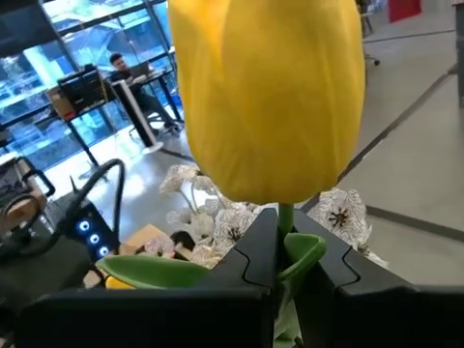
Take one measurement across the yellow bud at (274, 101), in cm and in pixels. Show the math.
Real size ≈ 4.6 cm
Edge pixels: (183, 101), (362, 101)
Size in the image = 362 - 183 = 179 px
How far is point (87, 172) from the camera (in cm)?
395.3
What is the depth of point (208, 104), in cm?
7.4
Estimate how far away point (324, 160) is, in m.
0.08
